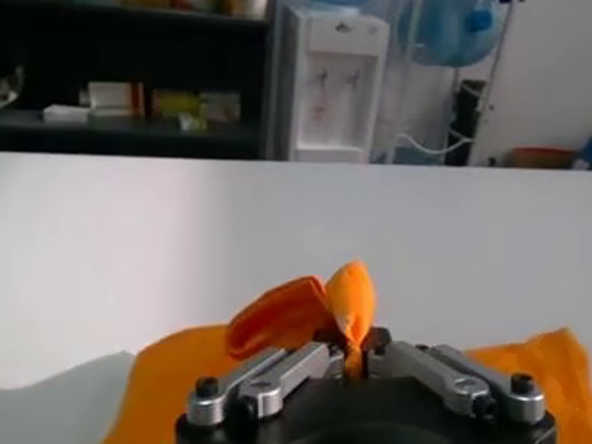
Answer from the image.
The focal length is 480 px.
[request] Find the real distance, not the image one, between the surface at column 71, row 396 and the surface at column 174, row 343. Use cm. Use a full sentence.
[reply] Between the surface at column 71, row 396 and the surface at column 174, row 343, the distance is 7.0 centimetres.
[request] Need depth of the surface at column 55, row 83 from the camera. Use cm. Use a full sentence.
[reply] The photo places the surface at column 55, row 83 at a depth of 172.2 centimetres.
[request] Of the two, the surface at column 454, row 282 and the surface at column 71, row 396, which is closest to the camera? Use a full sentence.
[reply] Comparing how far the surface at column 454, row 282 and the surface at column 71, row 396 are from the camera, the nearer is the surface at column 71, row 396.
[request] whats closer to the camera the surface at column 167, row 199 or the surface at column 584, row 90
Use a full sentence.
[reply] From the camera's viewpoint, the closer of the surface at column 167, row 199 and the surface at column 584, row 90 is the surface at column 167, row 199.
